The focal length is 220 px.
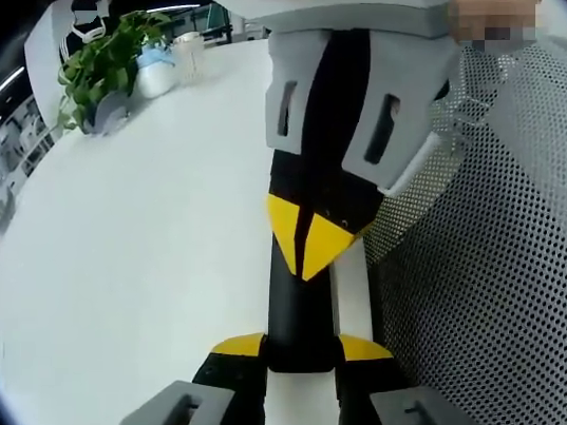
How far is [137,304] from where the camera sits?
0.140 metres

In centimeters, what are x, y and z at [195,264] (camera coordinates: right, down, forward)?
(-6.8, 3.9, 16.0)

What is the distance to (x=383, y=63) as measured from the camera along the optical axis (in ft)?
0.205

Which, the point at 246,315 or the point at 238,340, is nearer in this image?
the point at 238,340

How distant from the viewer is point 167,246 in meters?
0.172

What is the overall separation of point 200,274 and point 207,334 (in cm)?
4.6

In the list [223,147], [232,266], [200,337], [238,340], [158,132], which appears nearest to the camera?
[238,340]

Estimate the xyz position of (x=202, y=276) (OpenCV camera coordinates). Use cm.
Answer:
(-6.1, 4.7, 15.3)

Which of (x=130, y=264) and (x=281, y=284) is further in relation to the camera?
(x=130, y=264)

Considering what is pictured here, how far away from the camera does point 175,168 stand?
23.7 centimetres

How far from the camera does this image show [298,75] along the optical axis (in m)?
0.092

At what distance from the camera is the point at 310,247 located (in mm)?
116

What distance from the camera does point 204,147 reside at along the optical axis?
0.843ft

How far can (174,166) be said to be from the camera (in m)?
0.240

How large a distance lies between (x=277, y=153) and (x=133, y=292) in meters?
0.159

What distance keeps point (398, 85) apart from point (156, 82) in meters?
0.597

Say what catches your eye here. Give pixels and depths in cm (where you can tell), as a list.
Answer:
- green leafy plant [107, 64]
- white perforated mesh sheet [524, 271]
- plain white table [133, 261]: 16.5 cm
- slim black bar-shaped remote control [294, 306]: 12.7 cm

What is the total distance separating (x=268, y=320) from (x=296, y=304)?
21mm
